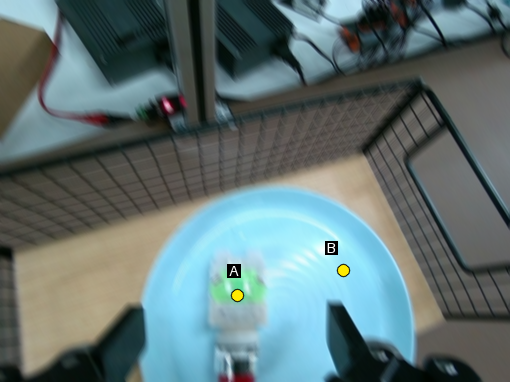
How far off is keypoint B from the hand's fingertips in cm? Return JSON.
{"estimate_cm": 10.0}

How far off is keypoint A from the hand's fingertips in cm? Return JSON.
{"estimate_cm": 3.8}

